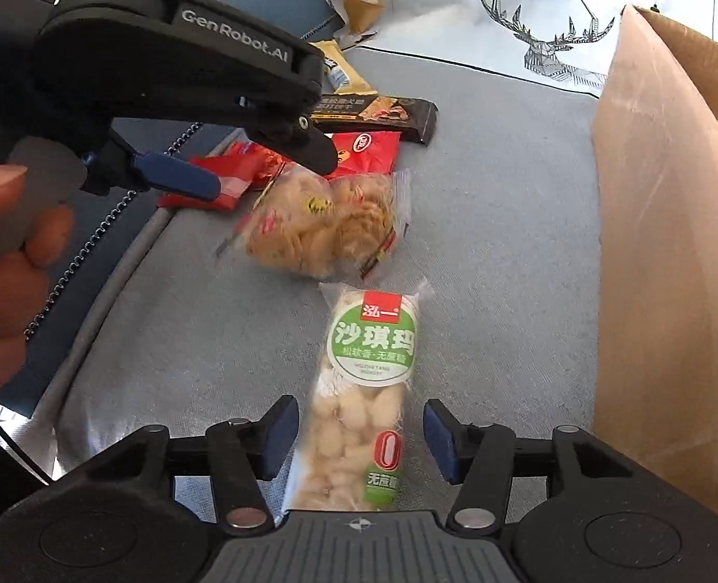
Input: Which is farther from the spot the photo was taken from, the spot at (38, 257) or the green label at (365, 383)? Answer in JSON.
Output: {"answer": "green label at (365, 383)"}
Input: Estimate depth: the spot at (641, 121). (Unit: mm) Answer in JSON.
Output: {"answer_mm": 157}
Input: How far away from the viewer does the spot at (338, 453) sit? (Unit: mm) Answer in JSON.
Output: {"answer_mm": 122}
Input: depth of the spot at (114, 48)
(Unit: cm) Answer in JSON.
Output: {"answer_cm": 6.5}
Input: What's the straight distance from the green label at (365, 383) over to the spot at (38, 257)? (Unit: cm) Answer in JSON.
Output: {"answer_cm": 11.8}
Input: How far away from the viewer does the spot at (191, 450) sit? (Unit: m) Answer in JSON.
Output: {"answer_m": 0.080}
